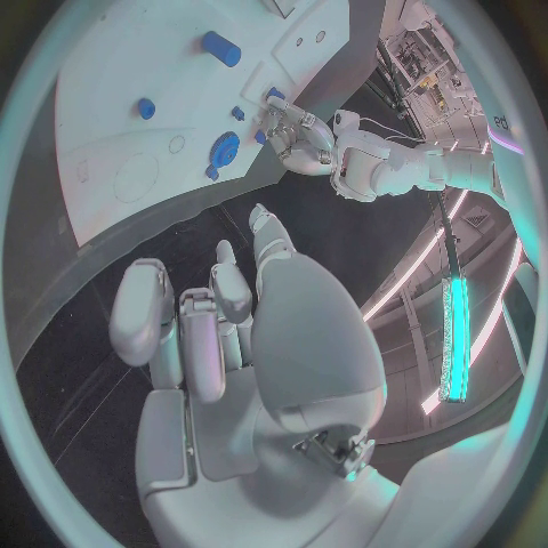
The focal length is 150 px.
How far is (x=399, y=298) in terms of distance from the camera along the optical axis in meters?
2.110

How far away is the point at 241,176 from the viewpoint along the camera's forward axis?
1.302ft

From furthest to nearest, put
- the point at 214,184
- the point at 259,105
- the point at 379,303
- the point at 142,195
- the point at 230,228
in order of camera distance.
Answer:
the point at 379,303
the point at 230,228
the point at 214,184
the point at 259,105
the point at 142,195

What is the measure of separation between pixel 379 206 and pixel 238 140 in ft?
3.715

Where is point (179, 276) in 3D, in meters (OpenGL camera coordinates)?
(-0.435, -0.011, -0.683)

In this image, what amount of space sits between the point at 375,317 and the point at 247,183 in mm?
2851

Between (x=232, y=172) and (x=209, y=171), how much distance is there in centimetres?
10.5

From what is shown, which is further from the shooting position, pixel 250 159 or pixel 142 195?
pixel 250 159

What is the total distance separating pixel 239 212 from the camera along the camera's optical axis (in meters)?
0.879

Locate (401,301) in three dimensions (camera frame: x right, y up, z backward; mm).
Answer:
(2377, -401, -2126)

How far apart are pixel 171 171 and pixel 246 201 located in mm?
743

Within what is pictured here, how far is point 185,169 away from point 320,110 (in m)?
0.461

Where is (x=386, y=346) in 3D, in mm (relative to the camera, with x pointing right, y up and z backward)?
(2042, -1005, -2085)

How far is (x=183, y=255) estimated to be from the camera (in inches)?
26.86

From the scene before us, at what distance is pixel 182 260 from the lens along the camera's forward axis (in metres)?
0.681

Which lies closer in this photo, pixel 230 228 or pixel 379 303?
pixel 230 228

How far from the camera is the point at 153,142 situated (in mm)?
122

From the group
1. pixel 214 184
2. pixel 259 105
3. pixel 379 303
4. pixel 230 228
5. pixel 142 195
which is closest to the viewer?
pixel 142 195

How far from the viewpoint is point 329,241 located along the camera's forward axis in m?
1.021

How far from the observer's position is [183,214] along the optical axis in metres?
0.303

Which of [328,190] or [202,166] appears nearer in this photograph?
[202,166]

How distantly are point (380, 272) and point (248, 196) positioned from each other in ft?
3.670

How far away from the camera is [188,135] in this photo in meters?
0.159
